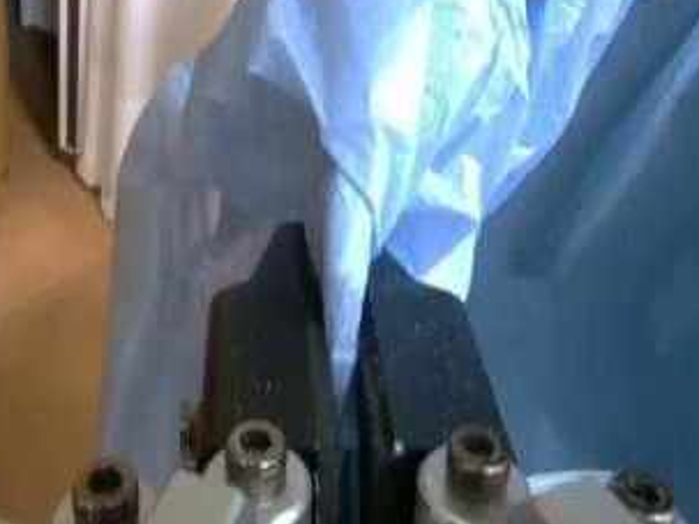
- please estimate depth for the point at (460, 236)
Round it.
- Approximately 14 centimetres.
- Give me the depth of the point at (28, 352). Round it.
- About 49 centimetres.
- Quick check: how far is the point at (95, 197) from the point at (384, 492)? Round it.
- Roughly 51 centimetres in a straight line.
- Is the point at (91, 520) in excess of 20 centimetres from the lens? (Y/N)
- N.
